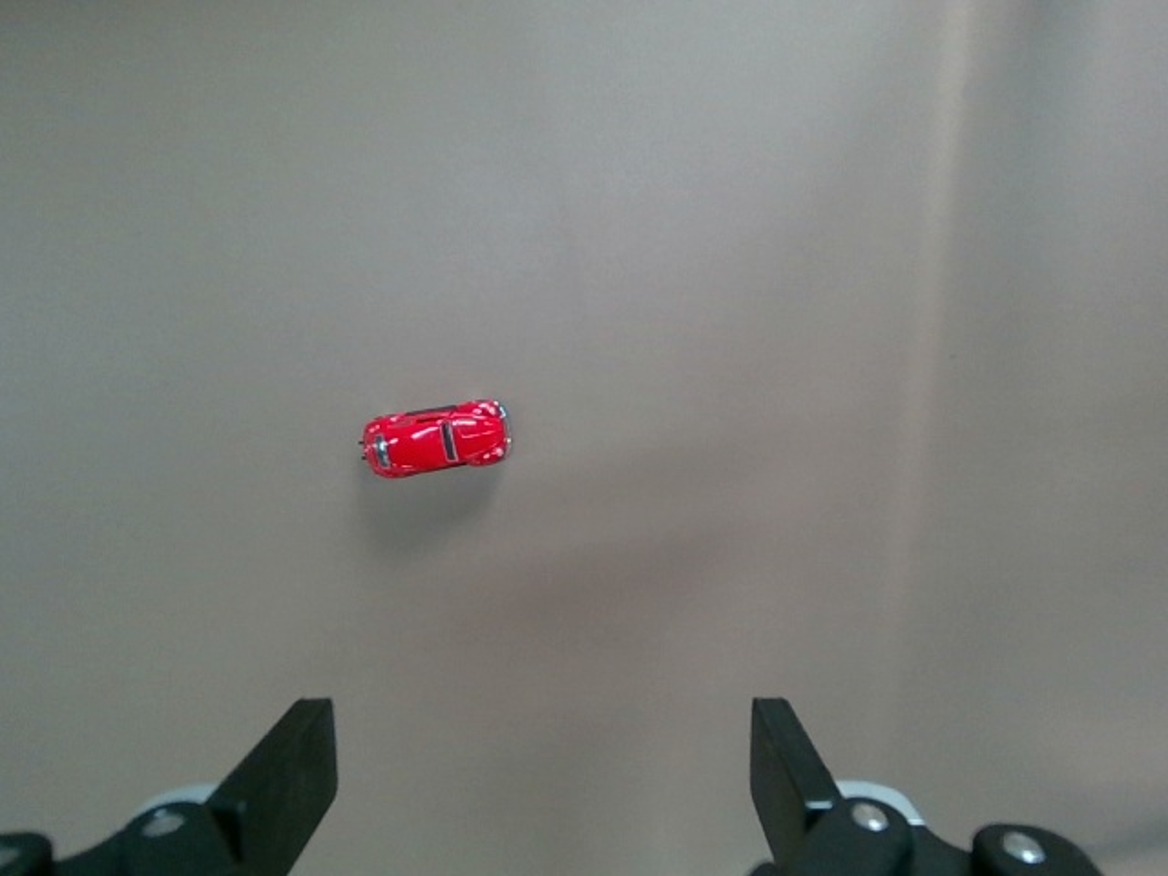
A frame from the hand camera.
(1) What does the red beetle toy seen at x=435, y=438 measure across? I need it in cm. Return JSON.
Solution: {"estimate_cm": 4.4}
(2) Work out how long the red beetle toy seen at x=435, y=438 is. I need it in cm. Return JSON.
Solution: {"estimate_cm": 10.6}
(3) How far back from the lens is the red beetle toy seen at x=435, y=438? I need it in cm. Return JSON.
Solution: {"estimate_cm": 50.6}
